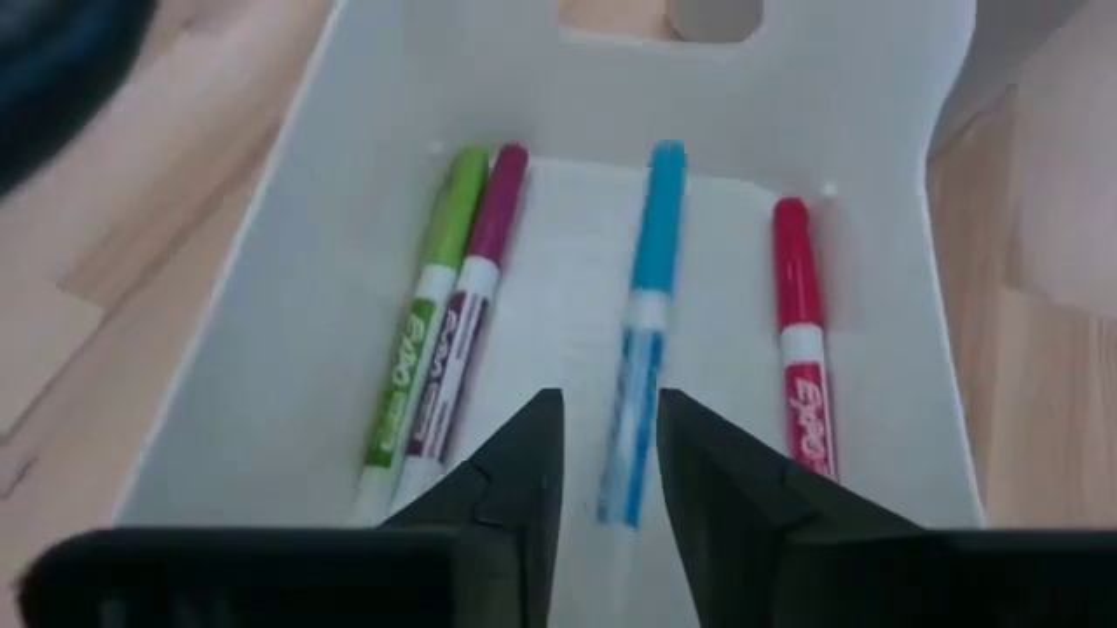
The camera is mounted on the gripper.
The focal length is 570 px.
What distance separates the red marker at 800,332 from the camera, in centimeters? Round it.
16 centimeters.
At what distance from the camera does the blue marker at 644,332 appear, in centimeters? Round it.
16 centimeters.
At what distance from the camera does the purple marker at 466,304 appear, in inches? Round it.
6 inches.
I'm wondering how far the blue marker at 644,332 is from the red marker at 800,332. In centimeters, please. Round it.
4 centimeters.
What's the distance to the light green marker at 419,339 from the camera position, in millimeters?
159 millimeters.
